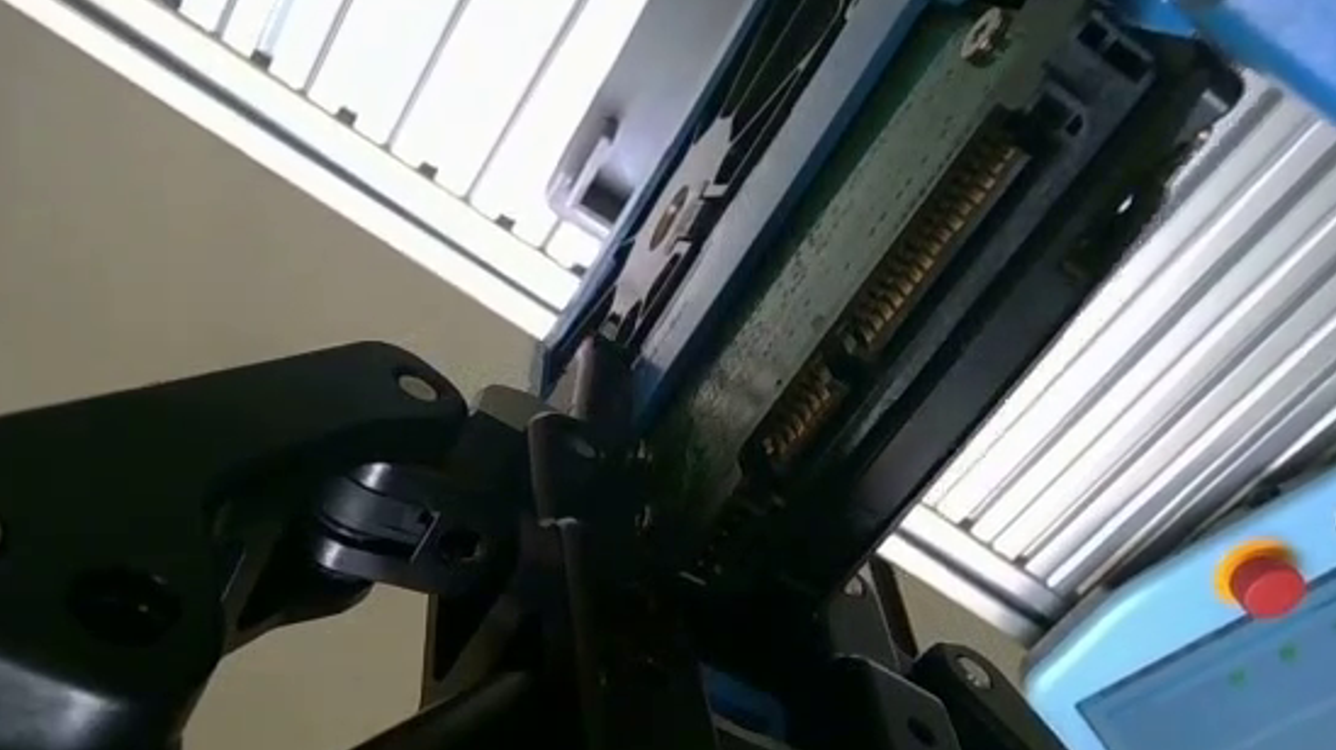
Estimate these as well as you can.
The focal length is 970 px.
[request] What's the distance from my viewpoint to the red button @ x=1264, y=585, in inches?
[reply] Approximately 17.4 inches
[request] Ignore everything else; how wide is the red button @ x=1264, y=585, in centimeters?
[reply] Approximately 3.0 centimeters
